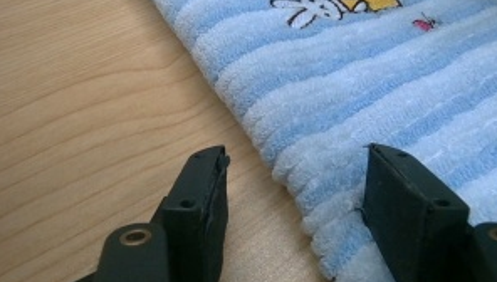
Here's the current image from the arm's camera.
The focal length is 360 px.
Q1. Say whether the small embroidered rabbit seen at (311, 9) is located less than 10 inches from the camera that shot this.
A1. yep

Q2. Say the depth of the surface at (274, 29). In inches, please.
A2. around 5.2 inches

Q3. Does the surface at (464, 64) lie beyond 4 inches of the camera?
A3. yep

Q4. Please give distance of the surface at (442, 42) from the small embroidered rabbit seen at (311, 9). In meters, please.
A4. around 0.051 meters

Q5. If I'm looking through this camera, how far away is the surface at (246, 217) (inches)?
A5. around 4.4 inches

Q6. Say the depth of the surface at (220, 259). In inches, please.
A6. around 3.6 inches

